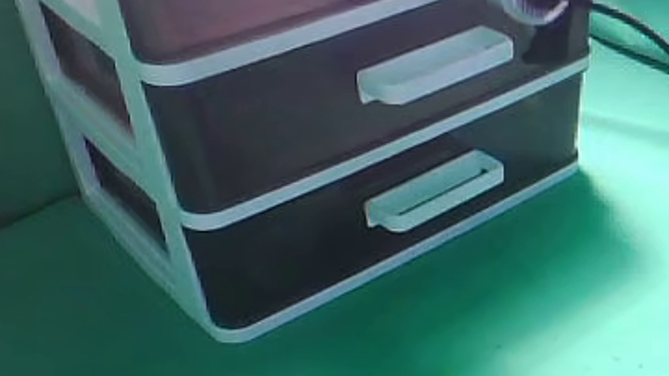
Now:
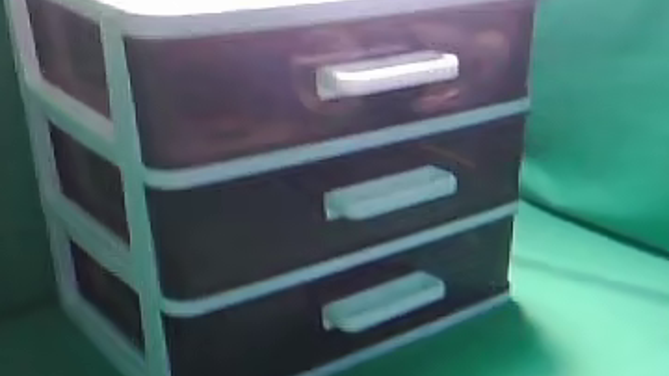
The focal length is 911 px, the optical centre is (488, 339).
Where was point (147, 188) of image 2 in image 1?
[145, 85]
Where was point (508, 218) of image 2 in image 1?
[576, 77]
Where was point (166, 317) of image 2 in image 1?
[187, 231]
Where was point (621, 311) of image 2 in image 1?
out of view
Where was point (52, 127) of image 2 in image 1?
[39, 0]
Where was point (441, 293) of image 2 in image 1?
[500, 177]
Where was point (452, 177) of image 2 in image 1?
[507, 41]
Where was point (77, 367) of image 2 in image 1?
[104, 272]
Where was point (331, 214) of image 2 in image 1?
[366, 98]
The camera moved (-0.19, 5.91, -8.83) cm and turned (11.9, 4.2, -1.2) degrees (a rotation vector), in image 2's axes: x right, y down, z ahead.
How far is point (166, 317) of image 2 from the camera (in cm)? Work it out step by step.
In image 1: (187, 231)
Lens distortion: small
Corrected for the turn = (187, 231) rotated by (-11.9, -4.2, 1.2) degrees = (112, 413)
Shift in y = 413 - 317 = 96 px
Pixels from centre = 413 - 339 = 74 px
Depth = (focal length * move down - pixels from centre * move ahead) / shift = (911 * 5.91 - 74 * (-8.83)) / 96 = (5384.01 - (-653.42)) / 96 = 6037.43 / 96 = 62.9 cm
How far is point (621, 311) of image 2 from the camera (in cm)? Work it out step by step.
In image 1: out of view, so can't triangulate
Depth: about 87.0 cm
